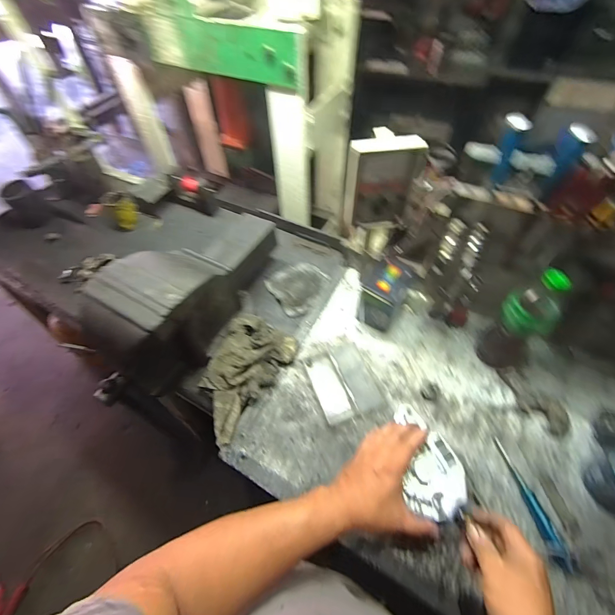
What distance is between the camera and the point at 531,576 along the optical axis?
0.40 metres

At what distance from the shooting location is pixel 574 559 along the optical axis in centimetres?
56.4

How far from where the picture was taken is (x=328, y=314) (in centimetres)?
86.6

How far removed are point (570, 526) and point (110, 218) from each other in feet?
4.80

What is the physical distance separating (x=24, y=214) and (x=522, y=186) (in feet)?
5.26

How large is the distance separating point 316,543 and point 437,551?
0.28 metres

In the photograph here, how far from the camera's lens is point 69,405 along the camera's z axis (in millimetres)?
1622

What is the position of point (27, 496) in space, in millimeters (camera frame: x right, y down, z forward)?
(-1288, 866, 1503)

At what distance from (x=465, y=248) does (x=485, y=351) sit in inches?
11.95

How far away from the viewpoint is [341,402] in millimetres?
756

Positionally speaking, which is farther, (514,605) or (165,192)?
(165,192)

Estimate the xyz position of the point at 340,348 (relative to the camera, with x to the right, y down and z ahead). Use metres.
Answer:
(0.079, 0.098, 0.806)

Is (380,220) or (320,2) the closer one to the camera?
(380,220)

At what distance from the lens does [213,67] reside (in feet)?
3.11

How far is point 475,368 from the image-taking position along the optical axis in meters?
0.77

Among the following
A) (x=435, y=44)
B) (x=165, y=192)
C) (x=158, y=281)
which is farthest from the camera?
(x=435, y=44)

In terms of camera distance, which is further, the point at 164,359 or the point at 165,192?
the point at 165,192

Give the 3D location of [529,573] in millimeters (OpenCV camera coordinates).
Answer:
(252, 302, 400)

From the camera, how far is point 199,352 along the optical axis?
78.0cm

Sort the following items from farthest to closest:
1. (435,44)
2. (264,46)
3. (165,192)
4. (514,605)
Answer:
1. (435,44)
2. (165,192)
3. (264,46)
4. (514,605)

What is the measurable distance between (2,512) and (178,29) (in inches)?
82.28

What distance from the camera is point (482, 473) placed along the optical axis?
65.3 cm

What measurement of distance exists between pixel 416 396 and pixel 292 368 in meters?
0.28
